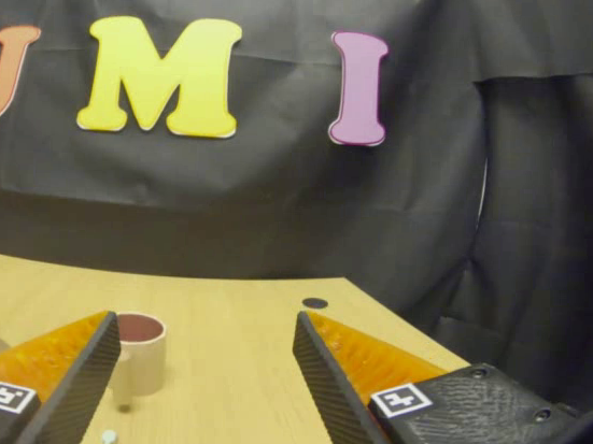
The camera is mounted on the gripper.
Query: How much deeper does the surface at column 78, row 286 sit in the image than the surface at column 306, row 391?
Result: Approximately 6.5 inches.
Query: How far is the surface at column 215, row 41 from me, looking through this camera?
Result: Approximately 26.1 inches.
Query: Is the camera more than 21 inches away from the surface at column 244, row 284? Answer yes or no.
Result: Yes.
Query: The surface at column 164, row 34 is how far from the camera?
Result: Approximately 24.7 inches.
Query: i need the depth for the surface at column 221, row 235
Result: Approximately 29.8 inches.
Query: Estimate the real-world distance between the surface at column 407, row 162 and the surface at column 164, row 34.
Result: Approximately 27.4 inches.
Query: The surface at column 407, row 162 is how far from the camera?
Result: Approximately 33.5 inches.
